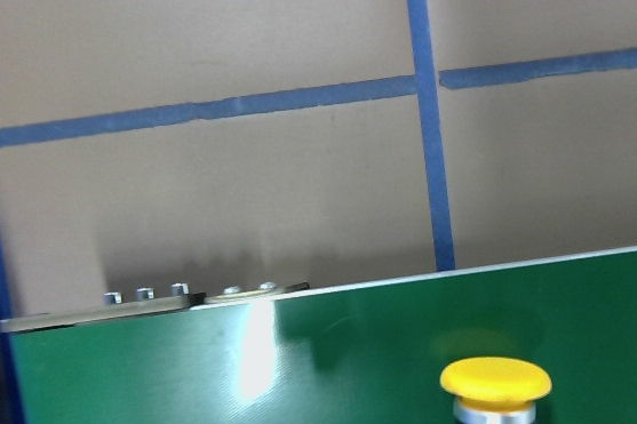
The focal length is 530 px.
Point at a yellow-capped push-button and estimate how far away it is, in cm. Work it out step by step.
Location: (492, 383)
Opposite edges: (440, 380), (550, 387)
Size in pixels = sqrt((550 - 440)^2 + (387 - 380)^2) = 110 px
Actual size: about 4.1 cm
Distance = focal length * actual size / size in pixels = 530 * 4.1 / 110 = 19.8 cm
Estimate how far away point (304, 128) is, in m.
0.28
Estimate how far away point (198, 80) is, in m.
0.28
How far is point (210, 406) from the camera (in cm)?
21.6
